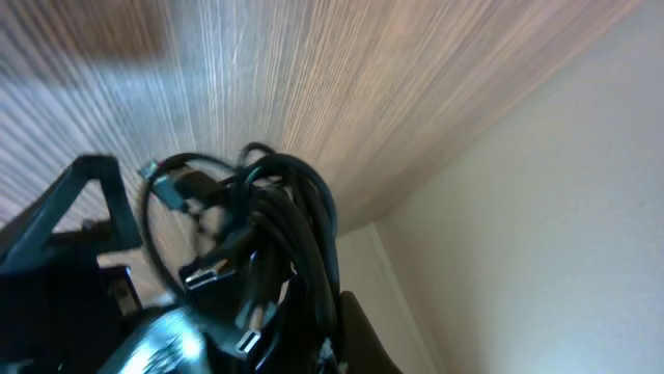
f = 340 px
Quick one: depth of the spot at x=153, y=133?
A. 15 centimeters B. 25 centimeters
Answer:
B
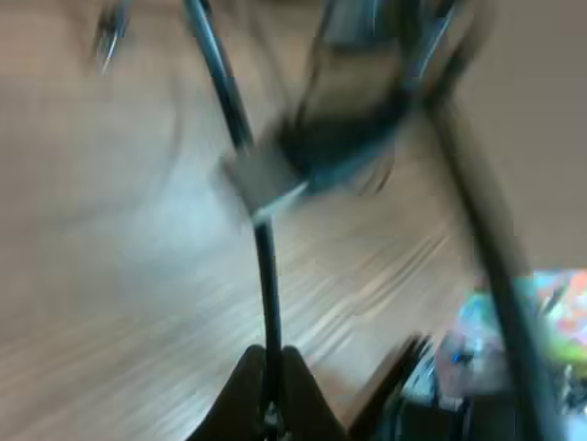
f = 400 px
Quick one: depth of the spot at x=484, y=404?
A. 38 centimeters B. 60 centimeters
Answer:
A
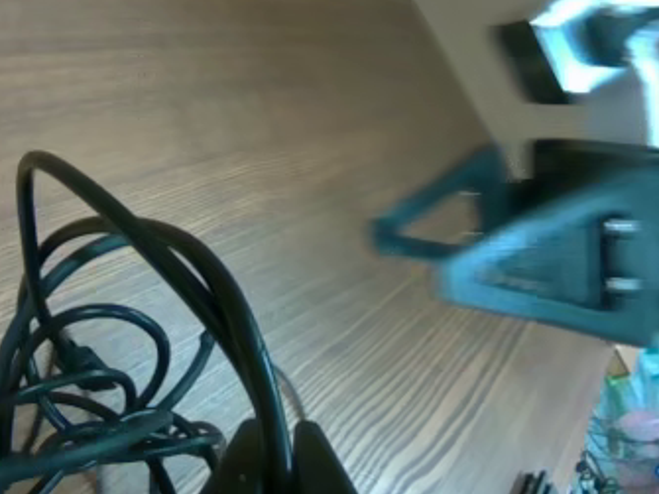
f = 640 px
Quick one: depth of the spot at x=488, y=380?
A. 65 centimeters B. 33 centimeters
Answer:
A
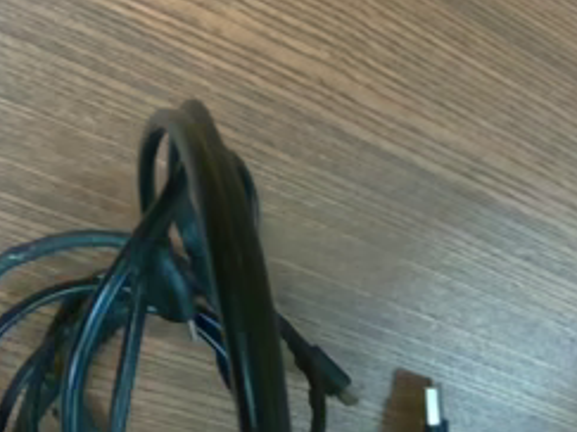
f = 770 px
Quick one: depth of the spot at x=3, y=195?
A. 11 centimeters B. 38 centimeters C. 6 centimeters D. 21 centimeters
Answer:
D
